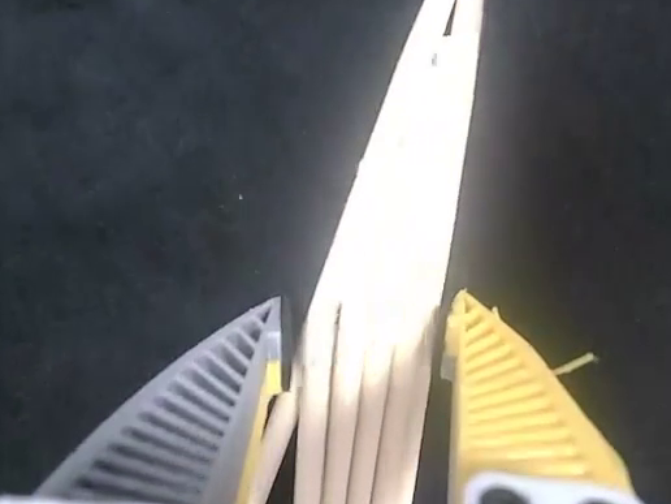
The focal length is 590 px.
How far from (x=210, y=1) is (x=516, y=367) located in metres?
0.085

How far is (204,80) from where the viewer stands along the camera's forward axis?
0.112 metres

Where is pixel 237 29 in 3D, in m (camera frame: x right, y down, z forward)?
(-0.018, -0.041, 0.109)

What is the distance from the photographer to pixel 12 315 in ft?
0.415

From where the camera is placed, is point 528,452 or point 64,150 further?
point 64,150

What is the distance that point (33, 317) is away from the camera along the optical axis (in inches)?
5.00

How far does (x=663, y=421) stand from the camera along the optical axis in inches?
5.80

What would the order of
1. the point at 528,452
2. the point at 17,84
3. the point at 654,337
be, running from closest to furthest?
the point at 528,452 < the point at 17,84 < the point at 654,337

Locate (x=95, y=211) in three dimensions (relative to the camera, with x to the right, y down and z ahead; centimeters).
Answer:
(-4.8, -0.8, 12.0)

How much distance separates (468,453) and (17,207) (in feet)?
0.314

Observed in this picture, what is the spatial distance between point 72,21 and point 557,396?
0.349 ft

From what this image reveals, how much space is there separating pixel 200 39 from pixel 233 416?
0.067 m

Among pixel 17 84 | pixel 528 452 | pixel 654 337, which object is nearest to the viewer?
pixel 528 452

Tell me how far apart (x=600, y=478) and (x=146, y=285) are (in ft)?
0.299

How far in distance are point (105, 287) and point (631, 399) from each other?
12.5 centimetres

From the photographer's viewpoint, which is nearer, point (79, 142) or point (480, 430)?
point (480, 430)

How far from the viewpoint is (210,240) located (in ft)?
0.406

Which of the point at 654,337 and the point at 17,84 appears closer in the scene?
the point at 17,84

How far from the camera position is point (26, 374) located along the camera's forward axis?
132 mm

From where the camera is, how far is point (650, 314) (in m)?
0.137

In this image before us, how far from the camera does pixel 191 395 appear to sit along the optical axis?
98 millimetres

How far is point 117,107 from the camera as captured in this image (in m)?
0.113

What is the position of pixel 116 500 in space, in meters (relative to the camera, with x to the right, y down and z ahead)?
(-0.029, 0.033, 0.080)
